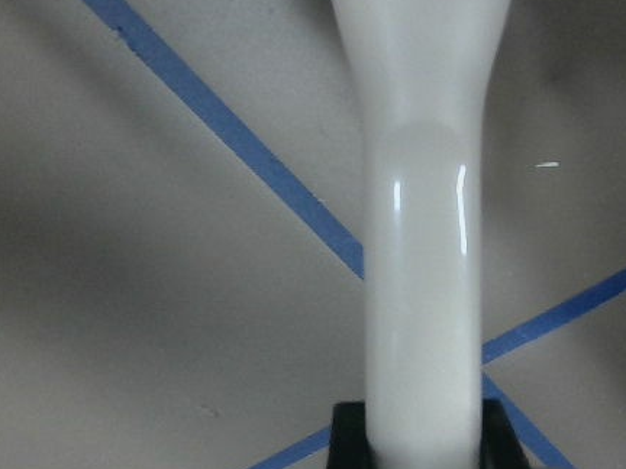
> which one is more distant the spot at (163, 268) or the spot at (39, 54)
the spot at (163, 268)
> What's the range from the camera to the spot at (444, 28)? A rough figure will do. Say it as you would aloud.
twelve centimetres
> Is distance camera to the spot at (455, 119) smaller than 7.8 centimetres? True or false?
false
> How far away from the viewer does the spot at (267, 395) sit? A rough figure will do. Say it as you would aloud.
twenty-nine centimetres
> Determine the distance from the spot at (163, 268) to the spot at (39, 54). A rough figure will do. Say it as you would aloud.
nine centimetres
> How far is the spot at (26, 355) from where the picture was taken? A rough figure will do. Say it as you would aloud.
twenty-eight centimetres
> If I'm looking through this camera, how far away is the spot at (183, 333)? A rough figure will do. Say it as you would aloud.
twenty-seven centimetres
